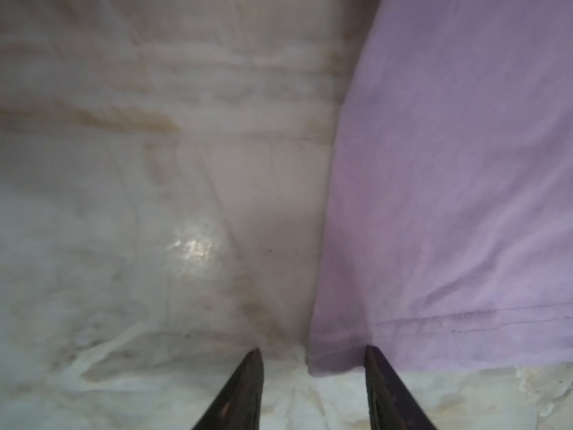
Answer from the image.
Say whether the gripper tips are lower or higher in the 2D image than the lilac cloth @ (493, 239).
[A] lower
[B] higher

[A] lower

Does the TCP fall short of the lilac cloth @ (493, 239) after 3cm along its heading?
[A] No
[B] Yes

[A] No

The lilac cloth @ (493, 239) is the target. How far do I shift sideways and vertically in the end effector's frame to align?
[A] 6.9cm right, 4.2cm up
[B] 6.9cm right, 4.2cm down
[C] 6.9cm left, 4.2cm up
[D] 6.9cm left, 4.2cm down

[A] 6.9cm right, 4.2cm up

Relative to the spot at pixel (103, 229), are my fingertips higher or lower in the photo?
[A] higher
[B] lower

[B] lower

